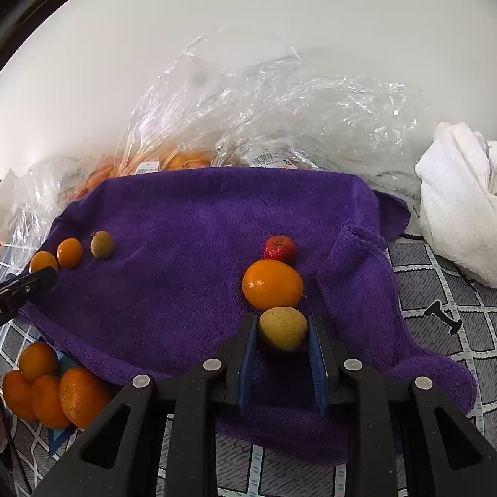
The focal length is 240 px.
- Would the small red fruit at (280, 249) need a longer hook than the small yellow fruit at (283, 327) to pull it in to the camera?
- yes
- If the only one of the small yellow fruit at (283, 327) and the small red fruit at (280, 249) left unmoved is the one nearest the lens, is the small yellow fruit at (283, 327) left unmoved?
- yes
